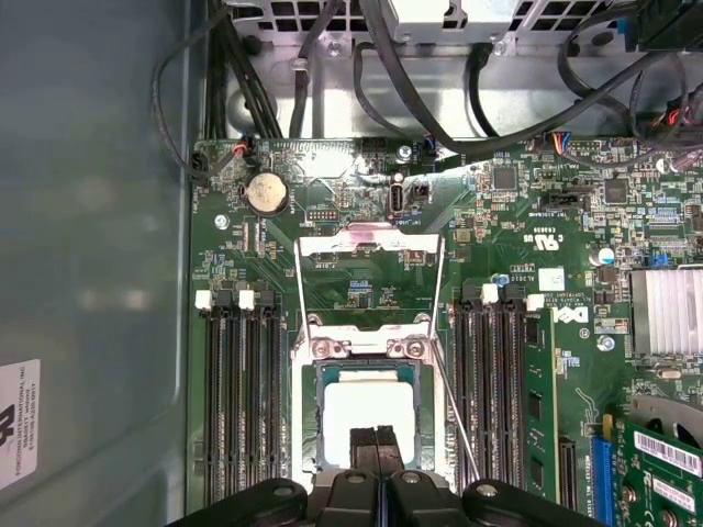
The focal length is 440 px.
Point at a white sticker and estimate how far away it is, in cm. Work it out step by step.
Location: (18, 378)
Edge pixels: (20, 363), (20, 478)
Apparent span = 478 - 363 = 115 px
Real span ≈ 2.9 cm
Distance from the camera = focal length · real span / apparent span = 440 · 2.9 / 115 = 11.1 cm
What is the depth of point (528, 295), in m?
0.219
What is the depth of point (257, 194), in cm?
22.0
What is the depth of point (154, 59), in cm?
18.8
